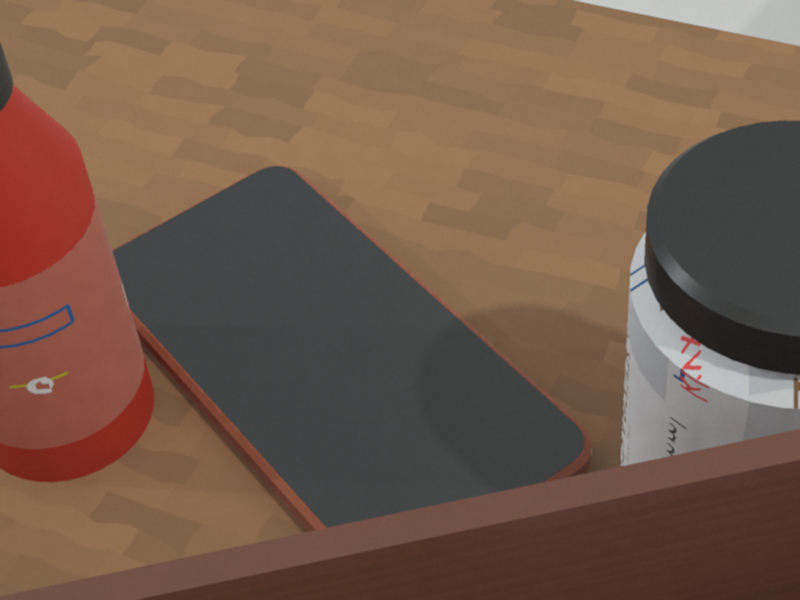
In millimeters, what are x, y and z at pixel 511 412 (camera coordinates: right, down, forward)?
(30, 30, 402)

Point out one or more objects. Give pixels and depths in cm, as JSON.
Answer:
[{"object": "phone", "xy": [335, 359], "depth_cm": 41.9}]

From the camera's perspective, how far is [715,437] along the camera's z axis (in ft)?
1.005

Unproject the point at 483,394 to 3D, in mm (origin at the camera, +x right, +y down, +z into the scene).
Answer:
(22, 25, 407)

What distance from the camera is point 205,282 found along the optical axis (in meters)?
0.443

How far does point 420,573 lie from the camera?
9.88 inches

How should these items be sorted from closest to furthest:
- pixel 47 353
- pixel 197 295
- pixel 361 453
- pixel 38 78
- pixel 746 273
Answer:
pixel 746 273 → pixel 47 353 → pixel 361 453 → pixel 197 295 → pixel 38 78

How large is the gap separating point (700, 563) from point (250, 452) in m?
0.163

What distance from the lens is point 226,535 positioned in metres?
0.392

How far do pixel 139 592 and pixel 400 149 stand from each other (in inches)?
10.55

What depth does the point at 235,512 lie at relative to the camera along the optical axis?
0.397m

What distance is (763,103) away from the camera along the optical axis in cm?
49.0

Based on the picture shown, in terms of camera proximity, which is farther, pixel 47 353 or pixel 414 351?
pixel 414 351

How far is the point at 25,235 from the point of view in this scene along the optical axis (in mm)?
346

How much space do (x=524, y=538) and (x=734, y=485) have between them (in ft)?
0.118

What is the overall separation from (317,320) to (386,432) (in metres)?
0.046

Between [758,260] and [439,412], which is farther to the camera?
[439,412]

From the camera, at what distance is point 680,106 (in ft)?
1.614
